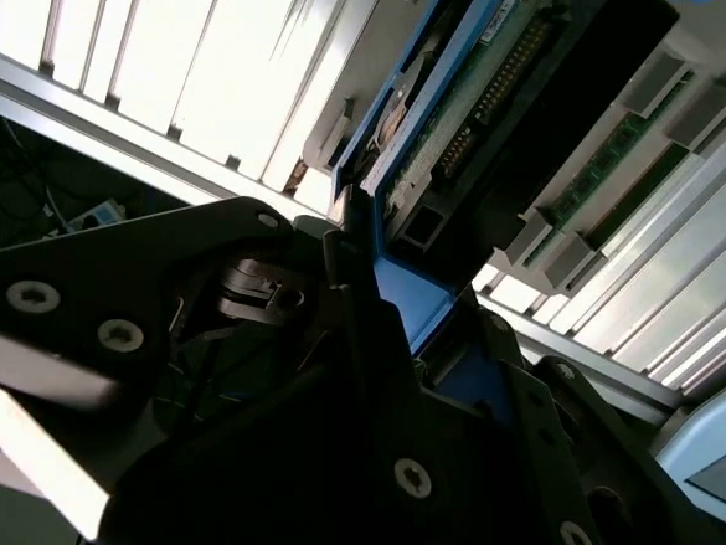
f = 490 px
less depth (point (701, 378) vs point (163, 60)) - Point (163, 60).
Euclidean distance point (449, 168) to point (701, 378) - 39cm.
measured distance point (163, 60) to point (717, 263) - 39cm.
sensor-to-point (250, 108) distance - 30cm.
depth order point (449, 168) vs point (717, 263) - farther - Point (717, 263).
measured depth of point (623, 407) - 42cm.
